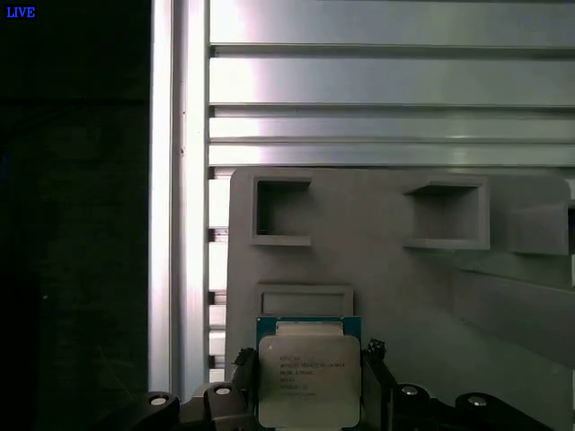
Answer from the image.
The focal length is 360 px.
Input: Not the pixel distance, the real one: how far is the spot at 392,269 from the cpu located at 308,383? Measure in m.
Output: Roughly 0.101 m.
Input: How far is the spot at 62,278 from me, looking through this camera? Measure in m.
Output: Roughly 1.048 m.
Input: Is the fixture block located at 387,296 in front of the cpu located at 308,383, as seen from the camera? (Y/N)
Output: N.
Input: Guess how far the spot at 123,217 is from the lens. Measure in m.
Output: Roughly 1.059 m.
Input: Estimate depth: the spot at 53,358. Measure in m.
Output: Roughly 1.037 m.
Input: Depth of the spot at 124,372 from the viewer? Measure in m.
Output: Roughly 1.033 m.
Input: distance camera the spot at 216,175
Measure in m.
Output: Roughly 0.233 m.
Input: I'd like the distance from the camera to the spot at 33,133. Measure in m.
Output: Roughly 1.067 m.
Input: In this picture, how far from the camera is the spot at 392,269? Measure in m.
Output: Roughly 0.222 m.
